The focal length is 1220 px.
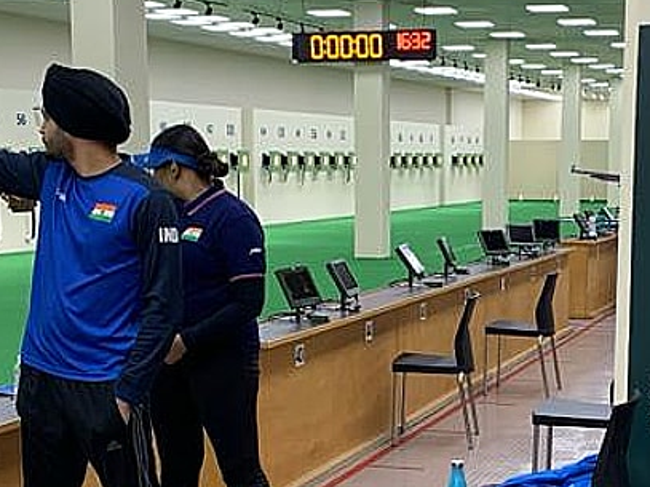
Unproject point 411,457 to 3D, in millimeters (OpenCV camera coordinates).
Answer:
(464, 1144, 6476)

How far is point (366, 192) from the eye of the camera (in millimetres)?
16702

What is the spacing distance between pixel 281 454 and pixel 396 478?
648 millimetres

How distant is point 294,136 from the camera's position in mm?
23396

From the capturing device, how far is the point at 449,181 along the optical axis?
107ft

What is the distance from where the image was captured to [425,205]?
3101cm

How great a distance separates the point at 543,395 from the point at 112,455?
5.25 meters

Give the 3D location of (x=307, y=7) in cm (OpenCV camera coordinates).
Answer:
(-21, -337, 1795)

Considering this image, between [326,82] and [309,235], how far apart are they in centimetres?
879

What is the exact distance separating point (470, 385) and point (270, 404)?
7.57ft

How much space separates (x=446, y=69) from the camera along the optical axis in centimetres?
2705

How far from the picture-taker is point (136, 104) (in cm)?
1123

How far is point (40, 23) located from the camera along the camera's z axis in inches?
810

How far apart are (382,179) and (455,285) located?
842cm

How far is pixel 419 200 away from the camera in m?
30.5

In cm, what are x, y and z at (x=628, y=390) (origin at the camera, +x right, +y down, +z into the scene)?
(108, 52, 426)

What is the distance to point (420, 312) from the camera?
7622 mm
